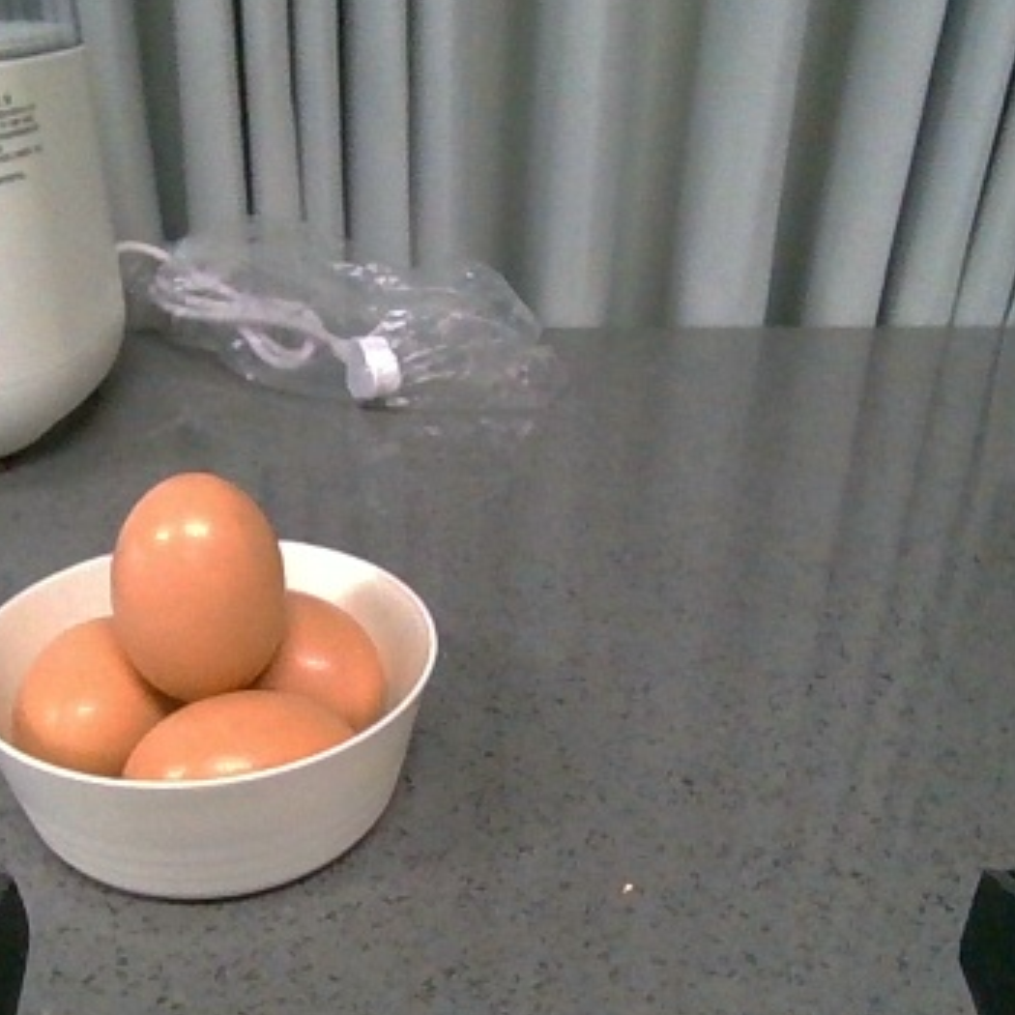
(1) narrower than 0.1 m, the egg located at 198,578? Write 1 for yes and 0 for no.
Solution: 1
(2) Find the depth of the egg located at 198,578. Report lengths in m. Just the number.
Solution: 0.268
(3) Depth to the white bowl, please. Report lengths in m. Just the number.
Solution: 0.253
